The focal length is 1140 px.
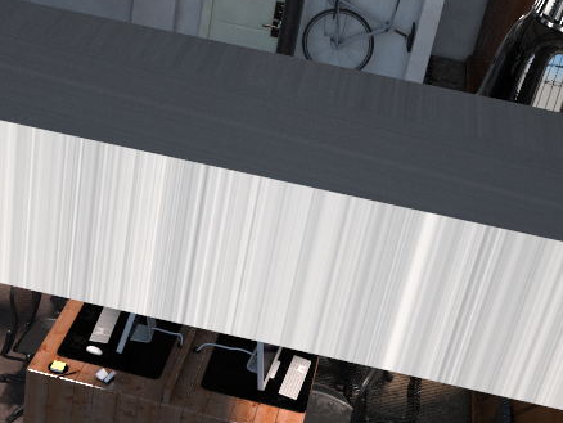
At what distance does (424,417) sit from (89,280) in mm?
8303

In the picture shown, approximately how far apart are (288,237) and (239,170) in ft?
0.09

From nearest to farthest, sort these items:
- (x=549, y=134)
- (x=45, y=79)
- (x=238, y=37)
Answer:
(x=45, y=79) < (x=549, y=134) < (x=238, y=37)

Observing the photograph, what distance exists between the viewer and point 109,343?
732 centimetres

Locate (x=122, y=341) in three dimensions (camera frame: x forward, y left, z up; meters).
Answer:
(7.07, 1.00, -0.81)

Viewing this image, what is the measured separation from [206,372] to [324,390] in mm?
899

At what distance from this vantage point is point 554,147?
406mm

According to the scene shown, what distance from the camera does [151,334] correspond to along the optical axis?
738 cm

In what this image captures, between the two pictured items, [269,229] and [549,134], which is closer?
[269,229]

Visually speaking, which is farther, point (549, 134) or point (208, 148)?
point (549, 134)

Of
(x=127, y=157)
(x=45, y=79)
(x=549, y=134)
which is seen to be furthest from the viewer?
(x=549, y=134)

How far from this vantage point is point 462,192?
0.36 m

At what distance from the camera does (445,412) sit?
8570 millimetres

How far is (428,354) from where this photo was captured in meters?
0.37

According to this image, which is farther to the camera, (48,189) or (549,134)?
(549,134)

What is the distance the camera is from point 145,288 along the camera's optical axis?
372mm

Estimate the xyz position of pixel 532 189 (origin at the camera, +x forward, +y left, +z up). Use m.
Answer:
(0.37, -0.08, 0.01)

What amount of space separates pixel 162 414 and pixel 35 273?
22.0 feet

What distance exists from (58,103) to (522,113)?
17cm

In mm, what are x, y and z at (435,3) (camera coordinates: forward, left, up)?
(11179, -1457, 1975)

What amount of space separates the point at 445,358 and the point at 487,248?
0.04 m

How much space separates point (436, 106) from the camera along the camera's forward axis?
1.37 feet

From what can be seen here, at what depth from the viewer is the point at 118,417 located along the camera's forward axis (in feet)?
23.0
